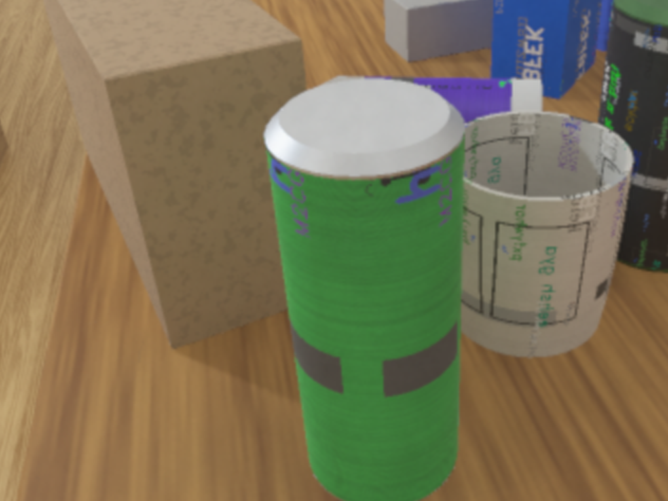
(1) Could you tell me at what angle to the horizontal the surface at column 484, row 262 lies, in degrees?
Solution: approximately 89°
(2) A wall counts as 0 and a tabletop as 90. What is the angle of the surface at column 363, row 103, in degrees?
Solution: approximately 90°
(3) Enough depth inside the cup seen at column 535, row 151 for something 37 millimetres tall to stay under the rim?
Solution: yes
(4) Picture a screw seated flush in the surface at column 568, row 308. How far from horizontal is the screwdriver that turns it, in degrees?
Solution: approximately 3°
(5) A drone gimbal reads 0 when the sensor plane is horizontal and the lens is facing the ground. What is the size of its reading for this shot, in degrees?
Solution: approximately 55°
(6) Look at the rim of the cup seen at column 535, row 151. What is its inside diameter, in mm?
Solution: approximately 69 millimetres
